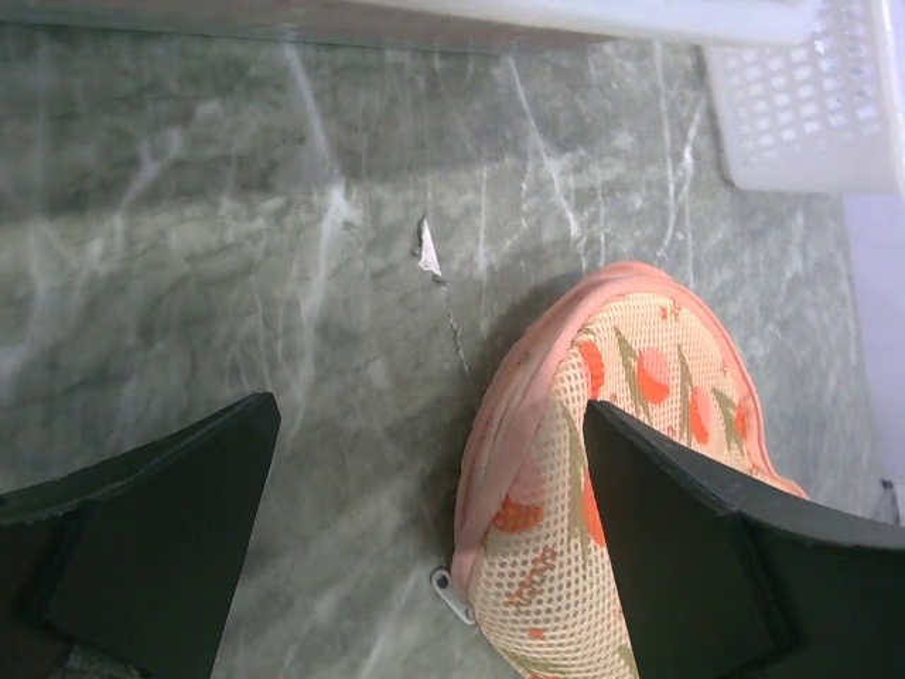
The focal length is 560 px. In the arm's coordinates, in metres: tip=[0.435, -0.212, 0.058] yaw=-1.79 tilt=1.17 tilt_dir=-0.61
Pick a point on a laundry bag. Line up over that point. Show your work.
Laundry bag: pixel (629, 340)
Where the gripper would land: (350, 410)
Gap right in the image ≈ 0.094 m
Gap up in the image ≈ 0.027 m
Image right, in the arm's axes = (cos(yaw), sin(yaw)) = (cos(-1.79), sin(-1.79)) = (-0.217, -0.976)
Image up, in the arm's axes = (-sin(yaw), cos(yaw)) = (0.976, -0.217)
Move = gap right × image right + gap up × image up = 0.094 × (-0.217, -0.976) + 0.027 × (0.976, -0.217) = (0.006, -0.098) m
Target = tip + move = (0.435, -0.212) + (0.006, -0.098) = (0.441, -0.310) m
Length of the move = √(0.006² + (-0.098)²) = 0.098 m
Already lined up (within 0.02 m)? 0.098 ≥ 0.02, so no
